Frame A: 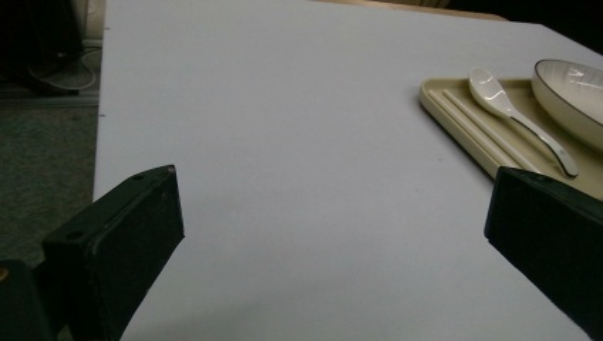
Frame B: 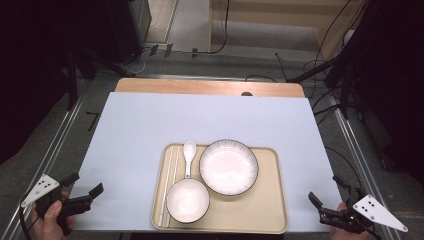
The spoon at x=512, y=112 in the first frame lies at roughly 11.1 in from the camera.
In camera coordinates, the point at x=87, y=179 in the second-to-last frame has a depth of 37.6 in.
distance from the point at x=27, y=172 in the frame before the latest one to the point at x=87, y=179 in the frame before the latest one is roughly 6.5 in
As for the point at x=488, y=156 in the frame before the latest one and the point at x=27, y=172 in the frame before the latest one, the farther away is the point at x=27, y=172 in the frame before the latest one.
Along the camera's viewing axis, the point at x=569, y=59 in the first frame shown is 19.9 in out.
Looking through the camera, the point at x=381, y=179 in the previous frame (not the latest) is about 8.0 in away.
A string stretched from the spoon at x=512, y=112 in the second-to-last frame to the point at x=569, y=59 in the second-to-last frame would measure 14.1 in.
